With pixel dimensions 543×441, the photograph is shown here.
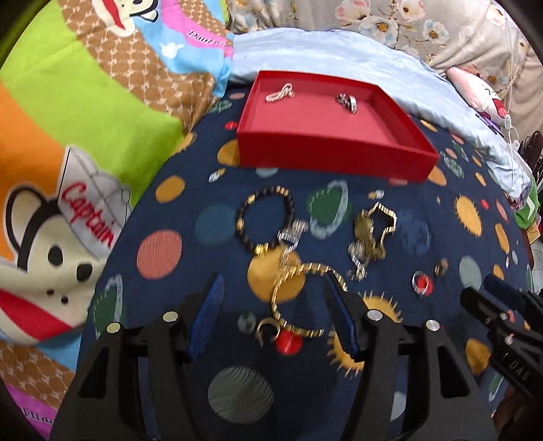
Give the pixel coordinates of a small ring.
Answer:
(267, 329)

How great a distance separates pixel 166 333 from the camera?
0.062 meters

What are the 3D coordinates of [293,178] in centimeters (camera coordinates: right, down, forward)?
(2.4, -4.6, 22.3)

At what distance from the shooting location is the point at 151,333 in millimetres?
60

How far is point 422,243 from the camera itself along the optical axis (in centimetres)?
18.2

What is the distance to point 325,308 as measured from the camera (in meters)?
0.150

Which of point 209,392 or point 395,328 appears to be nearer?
point 395,328

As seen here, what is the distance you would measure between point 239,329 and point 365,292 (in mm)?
107

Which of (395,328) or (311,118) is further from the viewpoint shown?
(311,118)

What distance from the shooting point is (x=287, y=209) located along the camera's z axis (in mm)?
199

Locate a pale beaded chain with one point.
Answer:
[281,94]

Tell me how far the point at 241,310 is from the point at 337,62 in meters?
0.615

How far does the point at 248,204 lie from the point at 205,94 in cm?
23.8

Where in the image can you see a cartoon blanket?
(84, 112)

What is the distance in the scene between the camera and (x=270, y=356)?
12.9 centimetres

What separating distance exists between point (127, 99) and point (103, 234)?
0.173 metres

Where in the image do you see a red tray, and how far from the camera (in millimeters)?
(333, 152), 203 millimeters

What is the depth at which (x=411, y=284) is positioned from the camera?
15.8cm

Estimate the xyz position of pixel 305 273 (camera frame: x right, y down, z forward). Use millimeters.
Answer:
(28, 43, 166)

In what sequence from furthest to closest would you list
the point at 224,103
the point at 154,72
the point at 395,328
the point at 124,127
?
1. the point at 224,103
2. the point at 154,72
3. the point at 124,127
4. the point at 395,328

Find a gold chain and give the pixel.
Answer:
(379, 224)

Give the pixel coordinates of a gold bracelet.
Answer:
(305,299)

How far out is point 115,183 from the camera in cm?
17.0
